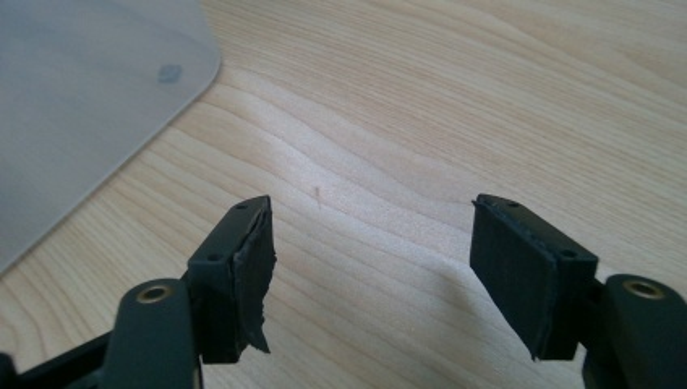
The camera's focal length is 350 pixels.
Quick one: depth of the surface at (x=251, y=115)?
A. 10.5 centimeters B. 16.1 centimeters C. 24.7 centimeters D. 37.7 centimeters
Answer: B
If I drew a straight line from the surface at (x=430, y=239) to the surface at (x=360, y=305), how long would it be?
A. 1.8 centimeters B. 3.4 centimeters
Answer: B
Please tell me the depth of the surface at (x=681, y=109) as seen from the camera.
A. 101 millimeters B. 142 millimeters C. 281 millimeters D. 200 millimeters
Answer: B
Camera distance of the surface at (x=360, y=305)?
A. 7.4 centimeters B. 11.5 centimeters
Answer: B
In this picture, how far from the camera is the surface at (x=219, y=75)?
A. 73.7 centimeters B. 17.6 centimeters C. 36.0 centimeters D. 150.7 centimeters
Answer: B
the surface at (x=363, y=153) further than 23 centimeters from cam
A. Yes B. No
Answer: B
